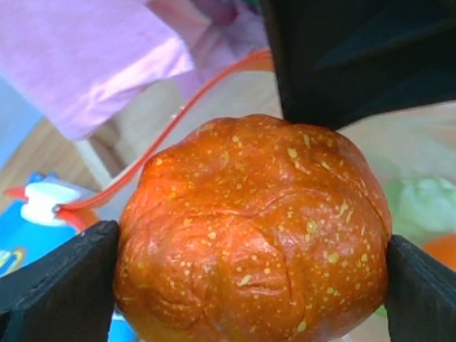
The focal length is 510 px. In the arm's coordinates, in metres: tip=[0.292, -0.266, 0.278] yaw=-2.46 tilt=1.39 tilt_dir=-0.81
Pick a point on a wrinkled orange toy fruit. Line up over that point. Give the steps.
Wrinkled orange toy fruit: pixel (256, 224)
Going straight down, the gripper lands at: (252, 240)
Offset right in the image ~ 0.014 m
Offset up in the image ~ -0.009 m (as if seen from straight overhead; perspective puts the point's pixel above the landing spot)
Image right, in the arm's axes = (cos(yaw), sin(yaw)) = (cos(-2.46), sin(-2.46)) = (-0.777, -0.630)
Image up, in the arm's axes = (-sin(yaw), cos(yaw)) = (0.630, -0.777)
Move = offset right * image right + offset up * image up = 0.014 * (-0.777, -0.630) + (-0.009) * (0.630, -0.777) = (-0.017, -0.002) m
Target = tip + move = (0.292, -0.266) + (-0.017, -0.002) = (0.275, -0.268) m
Length of the move = sqrt((-0.017)**2 + (-0.002)**2) = 0.017 m
Already lined up (within 0.02 m)? 0.017 < 0.02, so yes
